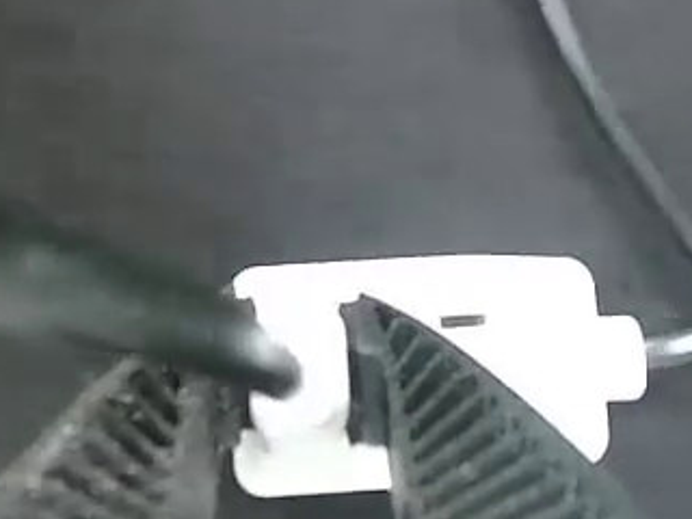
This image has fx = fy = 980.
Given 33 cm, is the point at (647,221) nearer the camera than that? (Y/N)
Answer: Y.
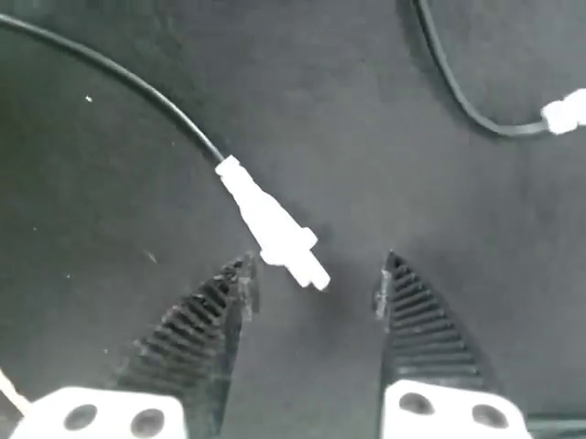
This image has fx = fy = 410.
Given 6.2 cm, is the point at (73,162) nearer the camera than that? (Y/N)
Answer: N.
